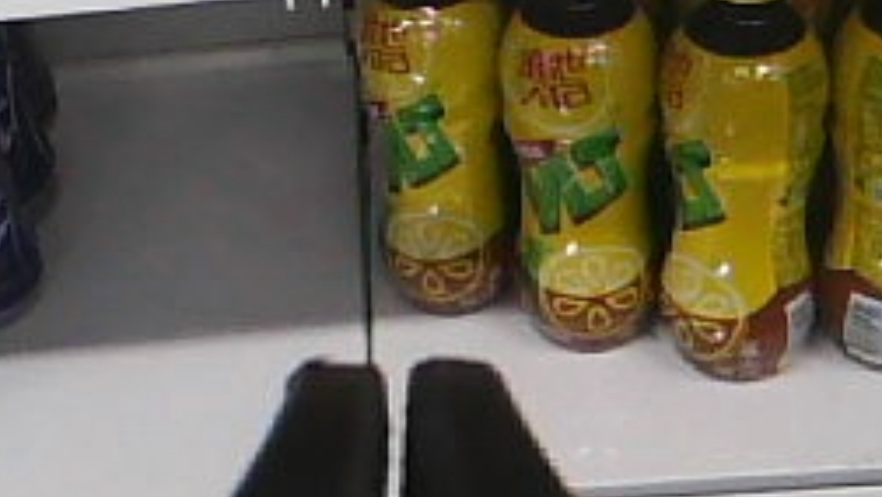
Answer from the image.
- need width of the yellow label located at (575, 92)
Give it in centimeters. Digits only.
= 5.4
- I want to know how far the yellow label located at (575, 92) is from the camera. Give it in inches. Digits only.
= 27.9
